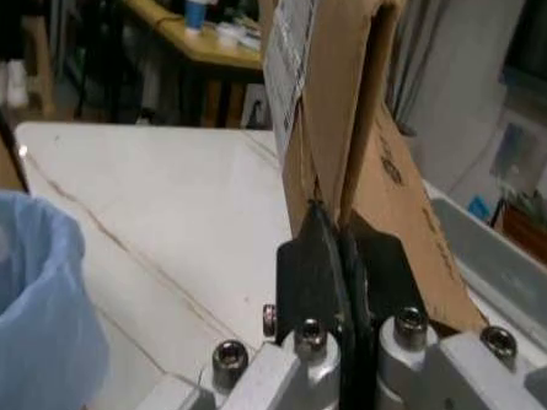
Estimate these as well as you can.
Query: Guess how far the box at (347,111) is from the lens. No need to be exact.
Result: 11 cm.
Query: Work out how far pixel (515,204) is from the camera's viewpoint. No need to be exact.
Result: It's roughly 186 cm from the lens.
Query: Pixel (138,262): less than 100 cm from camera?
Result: yes
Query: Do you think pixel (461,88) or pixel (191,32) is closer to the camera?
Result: It's pixel (191,32).
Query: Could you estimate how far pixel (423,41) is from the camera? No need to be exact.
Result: Roughly 250 cm.
